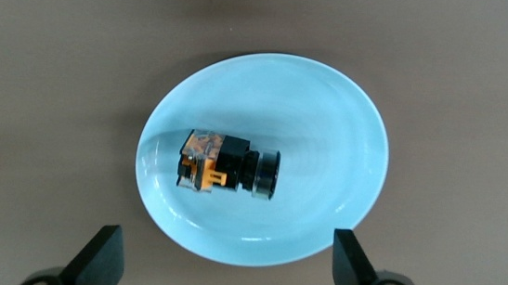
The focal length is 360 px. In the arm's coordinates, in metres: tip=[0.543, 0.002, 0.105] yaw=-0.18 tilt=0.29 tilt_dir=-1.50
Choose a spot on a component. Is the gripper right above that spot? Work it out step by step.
Component: at (216, 160)
Spot straight below the gripper: (227, 144)
Gap right in the picture ≈ -0.007 m
Gap up in the picture ≈ -0.004 m
Picture right, in the arm's axes = (cos(yaw), sin(yaw)) = (cos(-0.18), sin(-0.18)) = (0.984, -0.179)
Picture up, in the arm's axes = (-sin(yaw), cos(yaw)) = (0.179, 0.984)
Move = gap right × picture right + gap up × picture up = -0.007 × (0.984, -0.179) + (-0.004) × (0.179, 0.984) = (-0.008, -0.003) m
Target = tip + move = (0.543, 0.002) + (-0.008, -0.003) = (0.535, -0.001) m
Distance to move = √((-0.008)² + (-0.003)²) = 0.009 m
Lined up (within 0.02 m)? 0.009 < 0.02, so yes
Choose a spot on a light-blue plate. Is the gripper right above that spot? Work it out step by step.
Light-blue plate: at (288, 104)
Spot straight below the gripper: (227, 144)
Gap right in the picture ≈ 0.044 m
Gap up in the picture ≈ 0.019 m
Picture right, in the arm's axes = (cos(yaw), sin(yaw)) = (cos(-0.18), sin(-0.18)) = (0.984, -0.179)
Picture up, in the arm's axes = (-sin(yaw), cos(yaw)) = (0.179, 0.984)
Move = gap right × picture right + gap up × picture up = 0.044 × (0.984, -0.179) + 0.019 × (0.179, 0.984) = (0.047, 0.011) m
Target = tip + move = (0.543, 0.002) + (0.047, 0.011) = (0.590, 0.013) m
Distance to move = √(0.047² + 0.011²) = 0.048 m
Lined up (within 0.02 m)? 0.048 ≥ 0.02, so no
